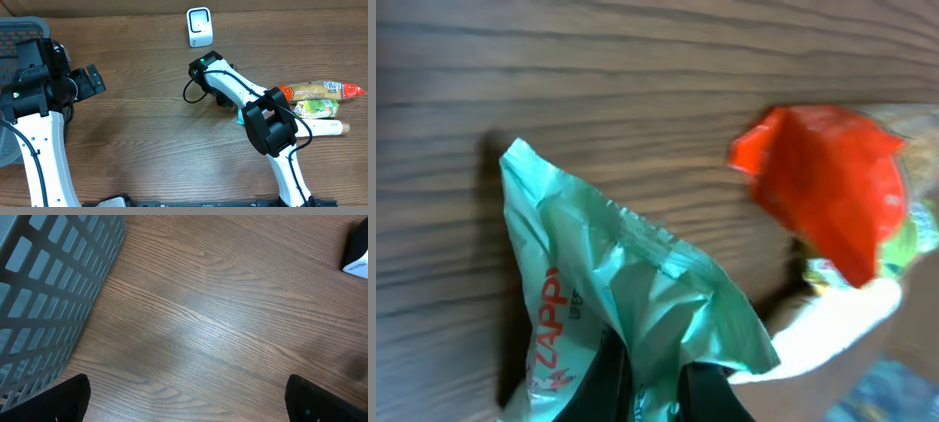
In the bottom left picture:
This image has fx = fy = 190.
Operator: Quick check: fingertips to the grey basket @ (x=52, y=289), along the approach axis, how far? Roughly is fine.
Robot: 12 cm.
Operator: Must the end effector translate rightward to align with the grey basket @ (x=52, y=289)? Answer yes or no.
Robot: No.
